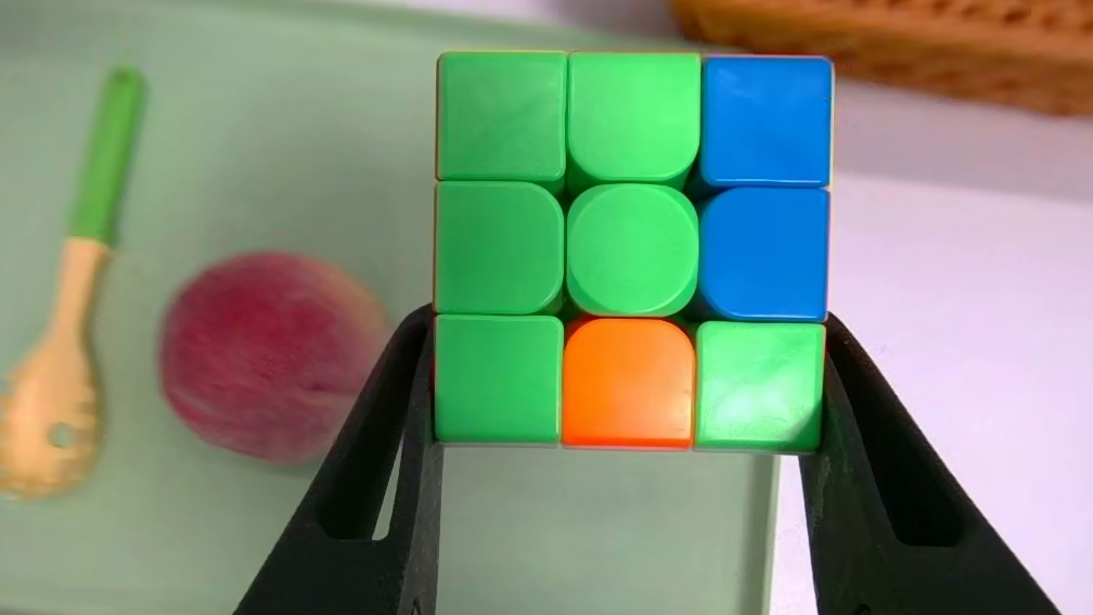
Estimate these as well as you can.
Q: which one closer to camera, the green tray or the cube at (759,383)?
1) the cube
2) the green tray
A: 1) the cube
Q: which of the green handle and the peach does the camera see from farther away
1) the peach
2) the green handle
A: 2) the green handle
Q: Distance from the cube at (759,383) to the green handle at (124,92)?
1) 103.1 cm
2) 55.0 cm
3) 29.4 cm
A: 3) 29.4 cm
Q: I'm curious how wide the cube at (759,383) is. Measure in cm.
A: 1.9 cm
